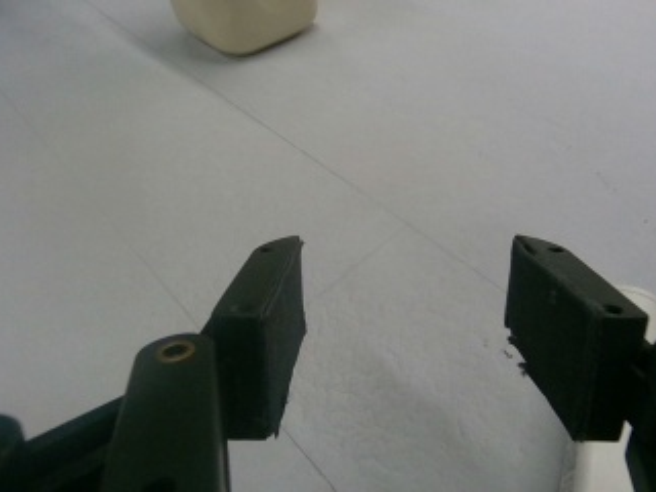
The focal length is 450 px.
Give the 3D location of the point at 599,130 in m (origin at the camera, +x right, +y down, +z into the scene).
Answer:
(0.143, -0.061, 0.221)

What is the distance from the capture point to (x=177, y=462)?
0.050m

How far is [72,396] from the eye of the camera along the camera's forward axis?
158mm

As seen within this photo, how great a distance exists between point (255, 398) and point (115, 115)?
9.43 inches

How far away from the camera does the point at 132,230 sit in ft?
0.673

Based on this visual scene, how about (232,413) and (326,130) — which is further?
(326,130)

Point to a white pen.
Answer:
(601,468)

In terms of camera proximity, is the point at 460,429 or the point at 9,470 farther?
the point at 460,429

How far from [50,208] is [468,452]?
210 mm

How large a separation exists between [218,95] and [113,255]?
121 mm

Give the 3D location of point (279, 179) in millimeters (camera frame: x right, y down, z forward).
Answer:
(-23, -32, 218)

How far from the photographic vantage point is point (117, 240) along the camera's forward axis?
20.2cm

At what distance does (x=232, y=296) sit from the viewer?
79 millimetres

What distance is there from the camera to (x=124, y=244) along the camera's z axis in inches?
7.89

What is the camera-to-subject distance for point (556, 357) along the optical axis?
7.7cm

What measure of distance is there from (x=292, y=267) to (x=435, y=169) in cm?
14.1

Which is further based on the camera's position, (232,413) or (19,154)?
(19,154)

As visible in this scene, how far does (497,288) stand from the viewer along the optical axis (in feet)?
0.549
